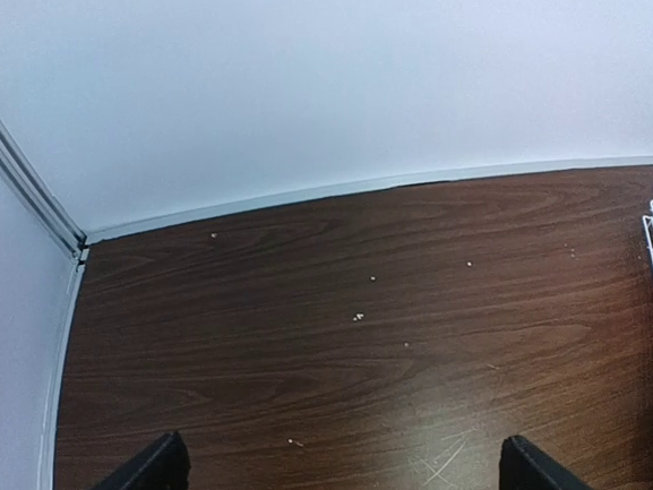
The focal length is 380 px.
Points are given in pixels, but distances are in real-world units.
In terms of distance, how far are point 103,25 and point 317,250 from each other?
0.347 meters

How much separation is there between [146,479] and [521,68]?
511 mm

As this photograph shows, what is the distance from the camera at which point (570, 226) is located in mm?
424

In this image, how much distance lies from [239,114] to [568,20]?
1.362ft

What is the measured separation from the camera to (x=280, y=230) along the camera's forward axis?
46.2cm

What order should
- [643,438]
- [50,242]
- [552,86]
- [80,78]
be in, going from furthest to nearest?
[50,242]
[552,86]
[80,78]
[643,438]

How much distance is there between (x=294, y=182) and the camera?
1.651 ft

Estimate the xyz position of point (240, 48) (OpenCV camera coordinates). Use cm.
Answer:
(-9.0, -20.4, 35.3)

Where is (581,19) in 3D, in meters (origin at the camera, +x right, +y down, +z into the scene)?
(0.308, -0.283, 0.340)

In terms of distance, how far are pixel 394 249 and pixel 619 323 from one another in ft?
0.927

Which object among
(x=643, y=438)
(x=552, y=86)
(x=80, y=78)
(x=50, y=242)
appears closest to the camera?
(x=643, y=438)

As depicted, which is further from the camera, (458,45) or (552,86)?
(552,86)

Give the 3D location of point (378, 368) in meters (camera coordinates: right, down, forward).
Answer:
(0.049, 0.117, 0.346)

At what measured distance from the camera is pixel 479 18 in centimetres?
34.7

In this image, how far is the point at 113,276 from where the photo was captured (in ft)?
1.459

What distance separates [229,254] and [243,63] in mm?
219

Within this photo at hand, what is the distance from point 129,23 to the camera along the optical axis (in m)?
0.308

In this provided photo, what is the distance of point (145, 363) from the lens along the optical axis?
368 millimetres

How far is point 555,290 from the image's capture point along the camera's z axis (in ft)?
1.226

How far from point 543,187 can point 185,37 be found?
0.485 metres

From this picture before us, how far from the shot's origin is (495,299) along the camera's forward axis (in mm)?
376

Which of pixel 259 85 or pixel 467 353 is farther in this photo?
pixel 259 85

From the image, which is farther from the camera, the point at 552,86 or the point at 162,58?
the point at 552,86
